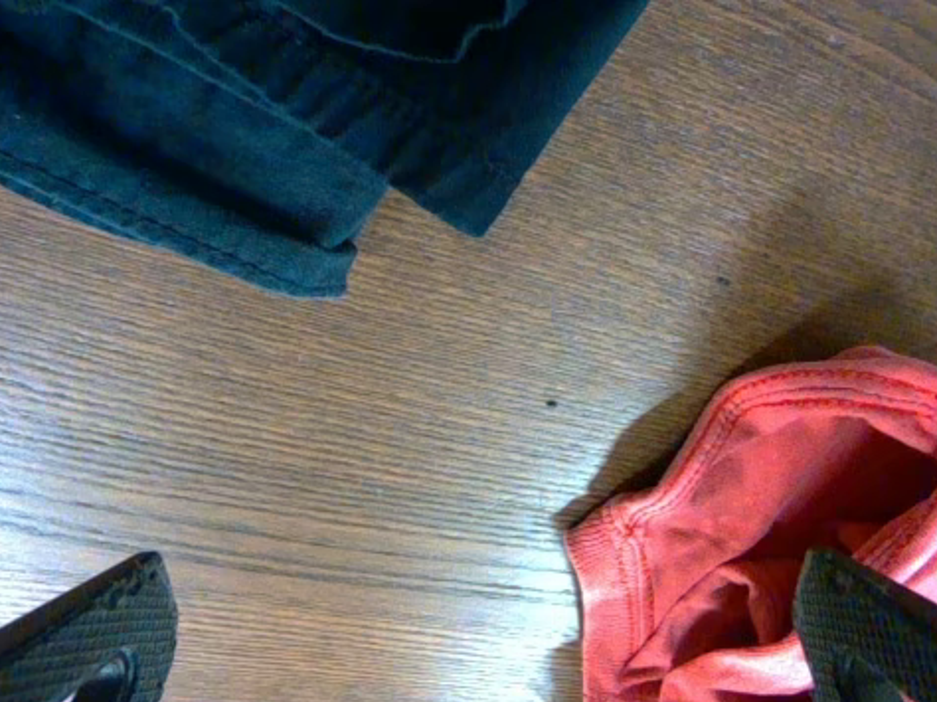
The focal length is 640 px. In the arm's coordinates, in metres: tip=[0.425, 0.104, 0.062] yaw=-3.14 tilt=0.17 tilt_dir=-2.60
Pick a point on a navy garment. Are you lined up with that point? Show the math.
Navy garment: pixel (214, 125)
Where the gripper would land: (446, 390)
Offset right in the picture ~ -0.039 m
Offset up in the picture ~ 0.064 m
Picture right, in the arm's axes = (cos(yaw), sin(yaw)) = (cos(-3.14), sin(-3.14)) = (-1.000, -0.002)
Picture up, in the arm's axes = (-sin(yaw), cos(yaw)) = (0.002, -1.000)
Move = offset right * picture right + offset up * picture up = -0.039 * (-1.000, -0.002) + 0.064 * (0.002, -1.000) = (0.039, -0.064) m
Goal = tip + move = (0.425, 0.104) + (0.039, -0.064) = (0.464, 0.040) m
Length of the move = sqrt(0.039**2 + (-0.064)**2) = 0.075 m
Lined up (within 0.02 m)? 0.075 >= 0.02, so no
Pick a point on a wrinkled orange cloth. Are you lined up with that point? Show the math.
Wrinkled orange cloth: pixel (847, 455)
Where the gripper would land: (446, 390)
Offset right in the picture ~ 0.105 m
Offset up in the picture ~ -0.018 m
Picture right, in the arm's axes = (cos(yaw), sin(yaw)) = (cos(-3.14), sin(-3.14)) = (-1.000, -0.002)
Picture up, in the arm's axes = (-sin(yaw), cos(yaw)) = (0.002, -1.000)
Move = offset right * picture right + offset up * picture up = 0.105 * (-1.000, -0.002) + (-0.018) * (0.002, -1.000) = (-0.105, 0.018) m
Goal = tip + move = (0.425, 0.104) + (-0.105, 0.018) = (0.320, 0.122) m
Length of the move = sqrt((-0.105)**2 + 0.018**2) = 0.107 m
Lined up (within 0.02 m)? 0.107 >= 0.02, so no
